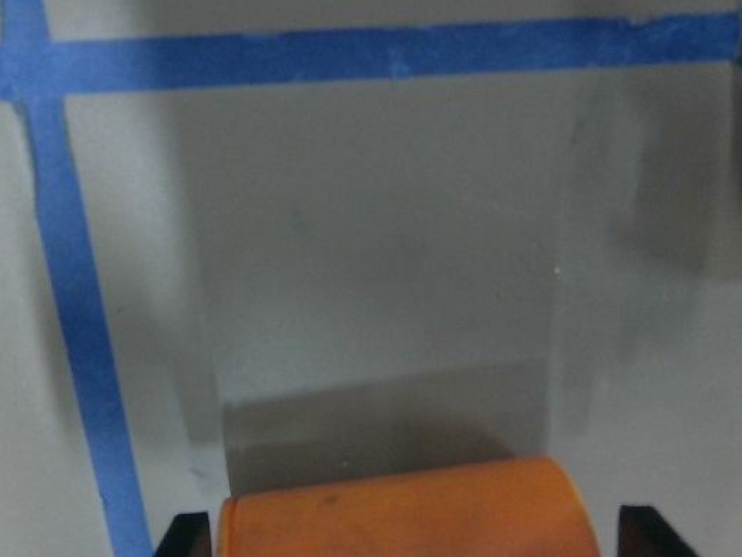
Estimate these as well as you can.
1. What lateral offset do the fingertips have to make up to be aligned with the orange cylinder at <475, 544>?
right: 0.5 inches
